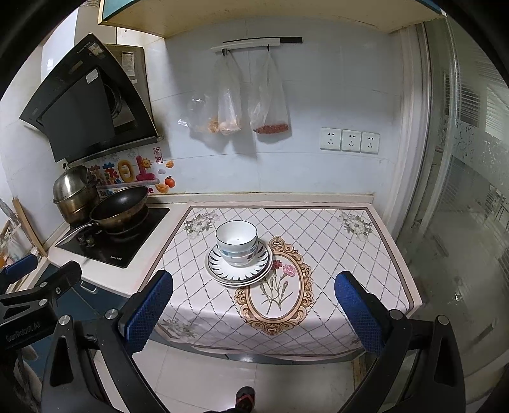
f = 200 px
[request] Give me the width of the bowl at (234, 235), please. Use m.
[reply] 0.115 m
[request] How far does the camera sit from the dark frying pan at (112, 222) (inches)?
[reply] 25.1 in
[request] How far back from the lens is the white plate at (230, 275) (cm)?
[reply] 53.7 cm
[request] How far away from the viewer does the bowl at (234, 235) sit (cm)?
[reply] 57.3 cm
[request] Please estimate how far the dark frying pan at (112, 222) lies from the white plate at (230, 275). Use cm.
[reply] 52.8 cm
